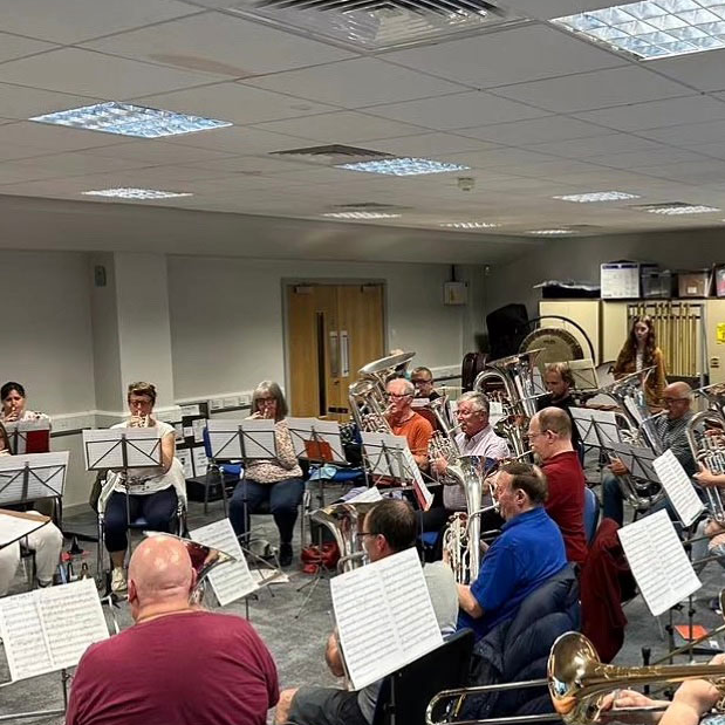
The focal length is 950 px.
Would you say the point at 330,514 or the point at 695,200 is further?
the point at 695,200

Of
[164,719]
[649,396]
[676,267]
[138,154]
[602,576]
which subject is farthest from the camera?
[676,267]

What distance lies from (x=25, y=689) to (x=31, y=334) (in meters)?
4.72

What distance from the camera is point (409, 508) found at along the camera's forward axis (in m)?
3.56

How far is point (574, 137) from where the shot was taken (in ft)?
16.1

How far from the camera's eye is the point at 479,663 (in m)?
3.34

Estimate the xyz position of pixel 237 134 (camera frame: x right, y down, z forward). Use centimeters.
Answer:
(-60, -110, 466)

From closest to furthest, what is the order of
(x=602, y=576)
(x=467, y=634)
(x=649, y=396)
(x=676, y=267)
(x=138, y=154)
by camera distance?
1. (x=467, y=634)
2. (x=602, y=576)
3. (x=138, y=154)
4. (x=649, y=396)
5. (x=676, y=267)

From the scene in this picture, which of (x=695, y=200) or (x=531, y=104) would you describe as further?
(x=695, y=200)

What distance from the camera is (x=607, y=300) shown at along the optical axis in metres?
12.4

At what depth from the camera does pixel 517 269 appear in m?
14.1

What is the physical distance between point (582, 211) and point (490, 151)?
4.08 m

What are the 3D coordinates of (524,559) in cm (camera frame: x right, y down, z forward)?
(61, 74, 351)

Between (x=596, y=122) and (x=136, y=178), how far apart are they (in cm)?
311

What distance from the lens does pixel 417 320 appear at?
13324mm

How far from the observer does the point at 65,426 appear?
29.9 ft

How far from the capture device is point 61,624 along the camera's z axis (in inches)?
131

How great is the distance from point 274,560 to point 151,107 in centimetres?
367

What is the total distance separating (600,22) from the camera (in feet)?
9.74

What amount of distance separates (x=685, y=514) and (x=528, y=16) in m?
2.60

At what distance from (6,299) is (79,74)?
5685 mm

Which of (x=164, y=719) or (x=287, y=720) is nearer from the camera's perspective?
(x=164, y=719)

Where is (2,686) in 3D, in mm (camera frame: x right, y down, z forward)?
(-1767, 1599, 4711)
